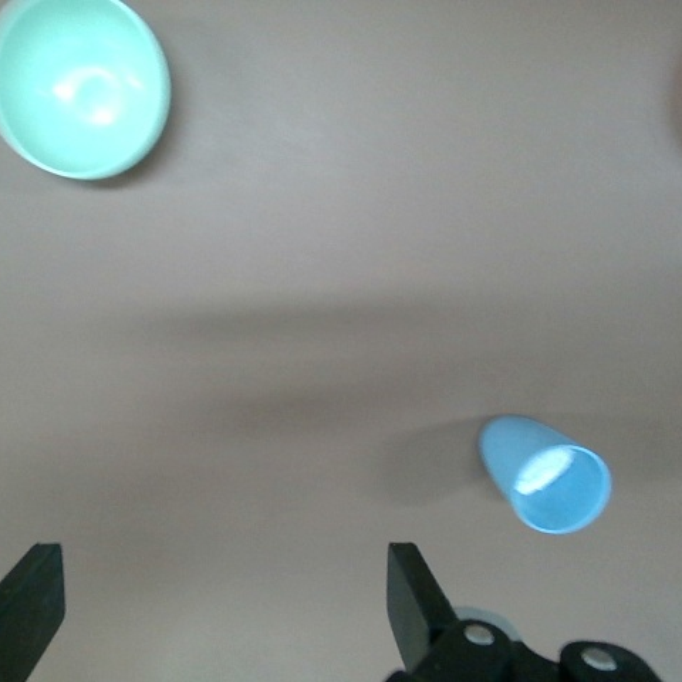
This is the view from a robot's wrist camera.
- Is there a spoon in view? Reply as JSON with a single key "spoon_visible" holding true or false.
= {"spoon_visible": false}
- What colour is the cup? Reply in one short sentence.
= The cup is light blue.
- Determine the left-right offset of the pale green bowl at column 76, row 84 from the fingertips. Report lengths in cm. Number only. Use signs: + is right.
= -14.1
- In the gripper frame, where vertically is the pale green bowl at column 76, row 84 compared with the gripper's line of pointing? Report lengths in cm. Number only. Count up as positive.
= 25.0
- How much distance separates the camera from the pale green bowl at column 76, row 84? Report lengths in cm. Number only.
= 44.5
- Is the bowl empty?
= Yes, it's empty.
